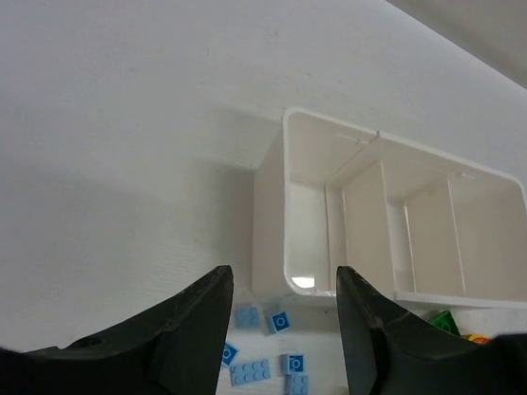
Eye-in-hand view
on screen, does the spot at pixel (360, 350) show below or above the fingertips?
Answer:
Below.
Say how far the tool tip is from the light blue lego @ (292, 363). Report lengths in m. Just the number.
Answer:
0.181
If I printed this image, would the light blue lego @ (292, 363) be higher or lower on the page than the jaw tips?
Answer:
Lower.
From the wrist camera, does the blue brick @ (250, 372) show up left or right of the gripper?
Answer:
left
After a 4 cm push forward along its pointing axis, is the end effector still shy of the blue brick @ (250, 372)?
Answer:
No.
